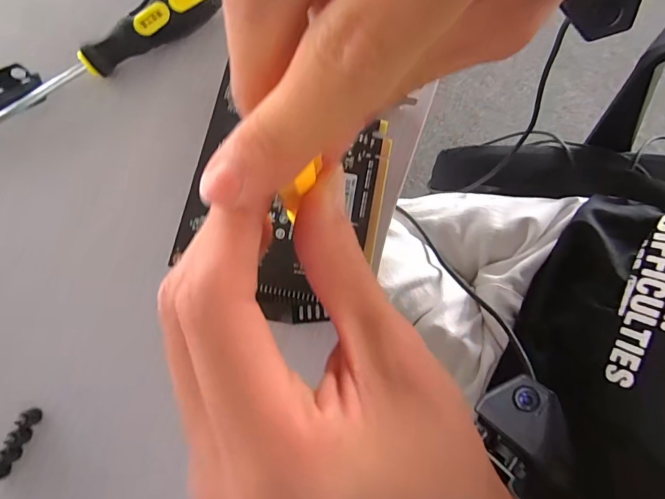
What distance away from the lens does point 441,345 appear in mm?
356

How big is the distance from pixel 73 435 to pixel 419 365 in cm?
22.2

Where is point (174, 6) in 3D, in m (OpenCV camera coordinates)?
(-0.105, -0.163, 0.261)

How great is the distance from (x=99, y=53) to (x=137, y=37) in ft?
0.088

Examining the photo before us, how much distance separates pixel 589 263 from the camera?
36.6cm

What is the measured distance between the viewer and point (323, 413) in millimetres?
94

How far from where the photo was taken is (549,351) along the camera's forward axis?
0.347 meters

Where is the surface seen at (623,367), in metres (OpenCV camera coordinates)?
(0.200, 0.080, 0.282)

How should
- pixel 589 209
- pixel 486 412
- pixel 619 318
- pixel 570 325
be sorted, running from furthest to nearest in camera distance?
pixel 589 209 → pixel 570 325 → pixel 619 318 → pixel 486 412

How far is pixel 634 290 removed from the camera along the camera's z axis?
0.289 m

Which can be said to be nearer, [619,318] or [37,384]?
[37,384]

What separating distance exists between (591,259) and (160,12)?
40.2 cm

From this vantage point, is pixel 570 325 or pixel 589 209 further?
pixel 589 209

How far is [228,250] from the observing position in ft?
0.308

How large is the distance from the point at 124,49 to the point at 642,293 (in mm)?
396

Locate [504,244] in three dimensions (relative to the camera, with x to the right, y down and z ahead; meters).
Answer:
(0.178, -0.007, 0.415)

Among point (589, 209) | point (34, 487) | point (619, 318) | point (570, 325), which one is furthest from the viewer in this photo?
point (589, 209)

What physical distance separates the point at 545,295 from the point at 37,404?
0.393 meters

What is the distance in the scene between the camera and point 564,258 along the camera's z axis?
381mm

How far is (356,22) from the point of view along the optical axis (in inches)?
2.80

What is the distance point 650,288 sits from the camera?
280 millimetres

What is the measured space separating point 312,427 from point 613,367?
0.285m
